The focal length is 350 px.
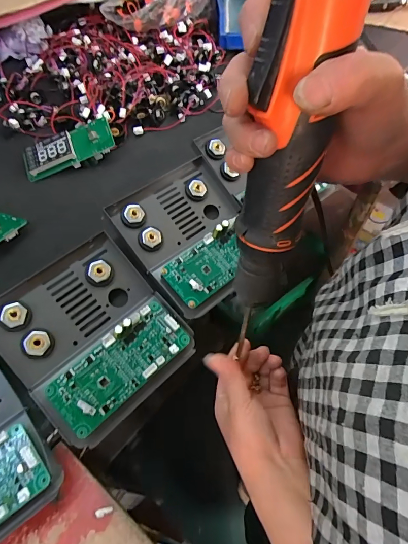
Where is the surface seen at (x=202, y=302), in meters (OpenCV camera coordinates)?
(-0.002, 0.035, 0.399)

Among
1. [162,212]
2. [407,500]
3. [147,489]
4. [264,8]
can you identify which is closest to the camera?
[407,500]

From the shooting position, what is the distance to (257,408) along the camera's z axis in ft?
0.949

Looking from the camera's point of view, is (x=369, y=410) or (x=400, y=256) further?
(x=400, y=256)

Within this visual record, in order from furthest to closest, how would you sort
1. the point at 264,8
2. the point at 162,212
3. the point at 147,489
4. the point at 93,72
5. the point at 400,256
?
the point at 147,489 > the point at 93,72 > the point at 162,212 > the point at 400,256 > the point at 264,8

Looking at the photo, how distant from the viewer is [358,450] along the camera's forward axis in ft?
0.495

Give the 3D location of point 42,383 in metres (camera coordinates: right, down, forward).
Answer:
(-0.157, 0.109, 0.343)

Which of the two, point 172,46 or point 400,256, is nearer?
point 400,256

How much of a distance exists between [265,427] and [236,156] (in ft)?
0.698

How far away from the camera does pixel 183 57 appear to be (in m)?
0.662

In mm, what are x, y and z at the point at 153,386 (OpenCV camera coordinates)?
(-51, 116, 355)

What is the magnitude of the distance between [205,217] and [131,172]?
169mm

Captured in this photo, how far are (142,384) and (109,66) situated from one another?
1.854ft

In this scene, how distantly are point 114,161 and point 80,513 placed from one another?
0.451m

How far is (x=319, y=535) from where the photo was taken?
0.177 m

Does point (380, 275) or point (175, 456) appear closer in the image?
point (380, 275)

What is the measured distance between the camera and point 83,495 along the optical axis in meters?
0.318

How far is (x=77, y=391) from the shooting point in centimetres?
33.4

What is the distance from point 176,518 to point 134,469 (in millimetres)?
157

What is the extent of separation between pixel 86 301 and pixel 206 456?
0.796 m

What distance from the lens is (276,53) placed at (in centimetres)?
14.8

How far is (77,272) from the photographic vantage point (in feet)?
1.268

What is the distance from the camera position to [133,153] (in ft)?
1.832
